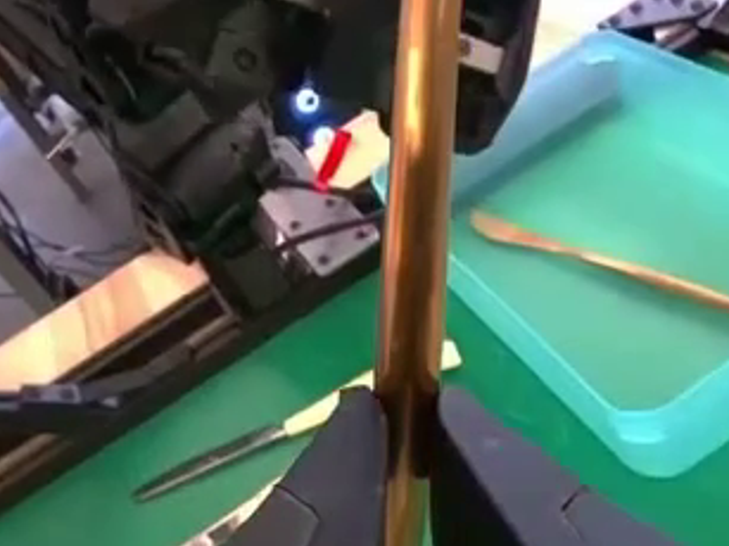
**Question:** Guess how far the spot at pixel [464, 428] is from the lens. Roughly is fine.
**Answer:** The spot at pixel [464, 428] sits about 91 millimeters away.

**Question:** Determine the distance from the spot at pixel [592, 540] to the spot at pixel [511, 8]. Roughly is fine.
**Answer:** approx 225 millimeters

**Question:** the depth at the spot at pixel [592, 540]? Roughly is fine.
**Answer:** Looks like 65 millimeters.

